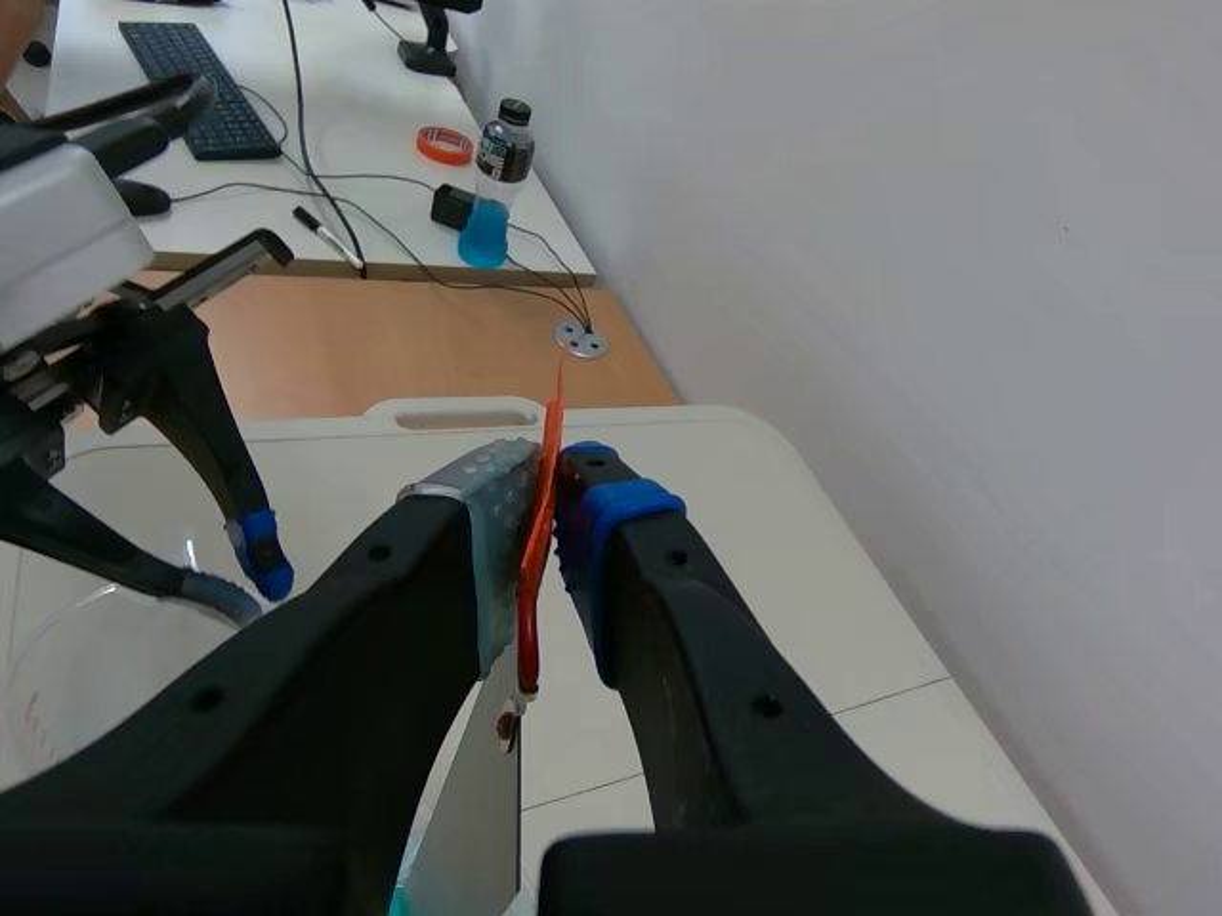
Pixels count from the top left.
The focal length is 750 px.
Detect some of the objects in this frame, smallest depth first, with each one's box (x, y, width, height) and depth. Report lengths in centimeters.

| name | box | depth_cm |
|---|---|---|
| clear glass bowl | [2, 586, 235, 191] | 34.8 |
| white cutting board | [0, 399, 1046, 425] | 53.4 |
| black computer mouse | [115, 179, 57, 39] | 87.6 |
| plastic bottle | [458, 99, 77, 170] | 93.5 |
| black keyboard | [118, 23, 163, 137] | 104.5 |
| black power adapter | [432, 183, 43, 48] | 106.3 |

